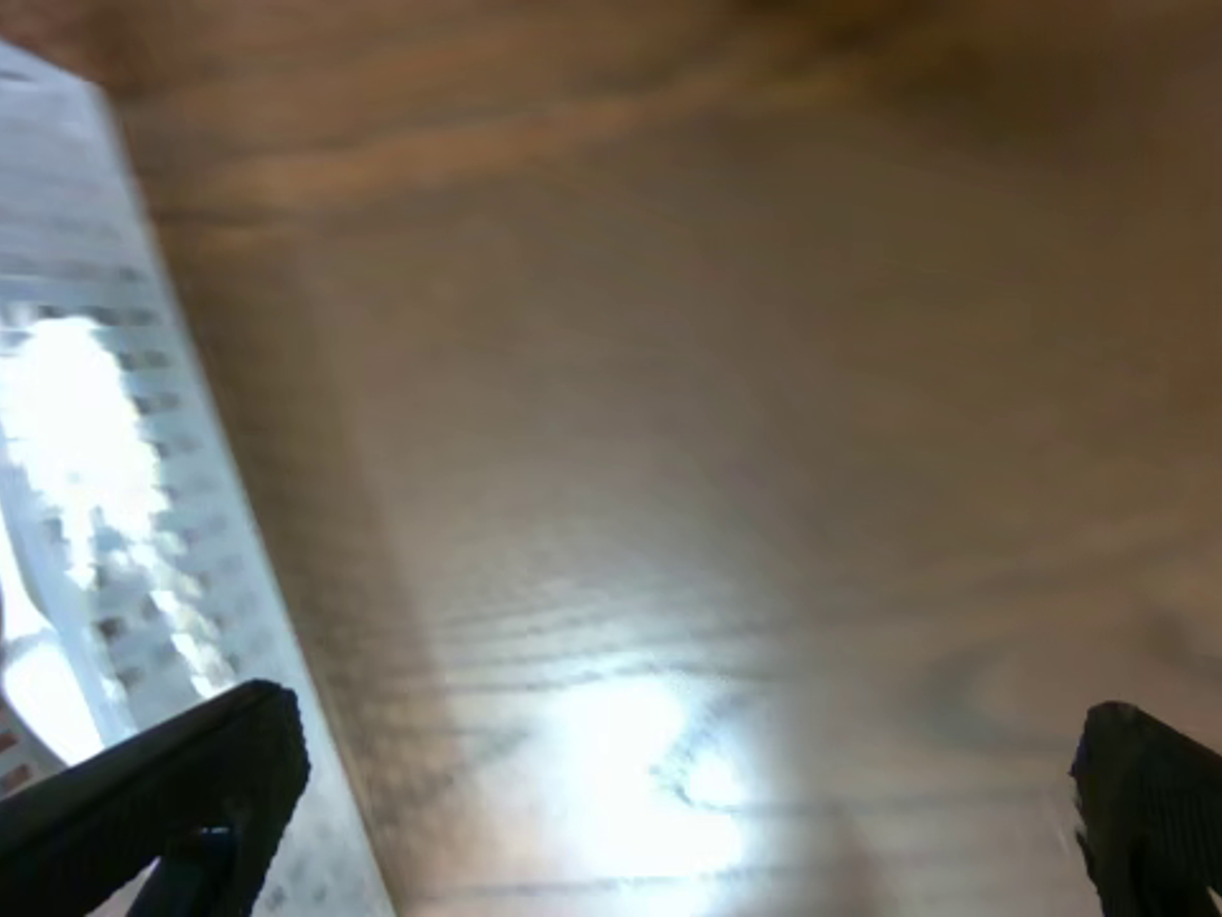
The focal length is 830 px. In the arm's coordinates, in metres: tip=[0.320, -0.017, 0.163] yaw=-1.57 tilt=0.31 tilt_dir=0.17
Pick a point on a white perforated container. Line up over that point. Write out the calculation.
White perforated container: at (19, 271)
Where the gripper would land: (715, 495)
Gap right in the image ~ -0.173 m
Gap up in the image ~ 0.066 m
Image right, in the arm's axes = (cos(yaw), sin(yaw)) = (cos(-1.57), sin(-1.57)) = (0.001, -1.000)
Image up, in the arm's axes = (-sin(yaw), cos(yaw)) = (1.000, 0.001)
Move = gap right * image right + gap up * image up = -0.173 * (0.001, -1.000) + 0.066 * (1.000, 0.001) = (0.066, 0.173) m
Goal = tip + move = (0.320, -0.017) + (0.066, 0.173) = (0.386, 0.156) m
Distance to move = sqrt(0.066**2 + 0.173**2) = 0.185 m
Already lined up (within 0.02 m)? 0.185 >= 0.02, so no
